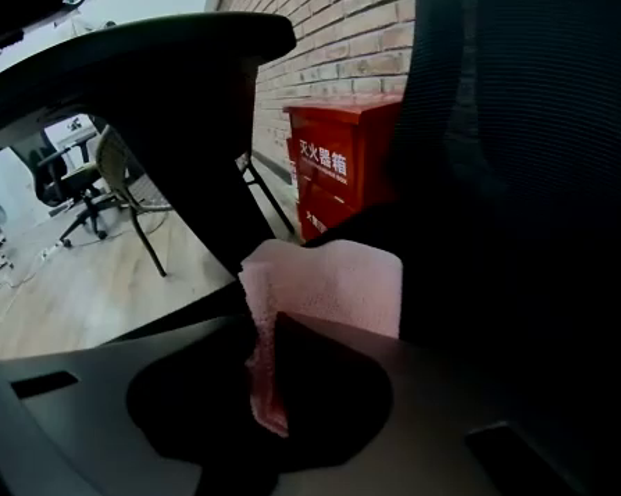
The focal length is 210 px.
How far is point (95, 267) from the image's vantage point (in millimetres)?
844

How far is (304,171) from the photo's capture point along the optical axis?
63.9 centimetres

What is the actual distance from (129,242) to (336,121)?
1.358 meters

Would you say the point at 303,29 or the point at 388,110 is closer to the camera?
the point at 388,110

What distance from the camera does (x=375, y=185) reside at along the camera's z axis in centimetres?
43.0

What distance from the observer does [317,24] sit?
49.1 cm

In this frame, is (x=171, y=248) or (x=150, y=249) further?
(x=171, y=248)

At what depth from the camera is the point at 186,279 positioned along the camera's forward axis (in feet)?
2.578

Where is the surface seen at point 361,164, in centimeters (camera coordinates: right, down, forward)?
(10.4, -15.8, 39.1)

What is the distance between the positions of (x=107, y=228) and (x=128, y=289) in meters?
0.919

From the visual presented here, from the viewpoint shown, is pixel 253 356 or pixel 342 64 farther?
pixel 342 64

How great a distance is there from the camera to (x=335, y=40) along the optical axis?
48.0 centimetres

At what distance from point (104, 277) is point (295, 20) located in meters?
1.546

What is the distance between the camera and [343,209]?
1.705 ft

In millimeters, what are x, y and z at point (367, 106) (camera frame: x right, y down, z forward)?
(120, -262, 347)

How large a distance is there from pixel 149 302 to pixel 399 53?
1.144 meters

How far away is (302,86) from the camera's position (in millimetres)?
762

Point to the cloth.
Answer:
[324, 281]
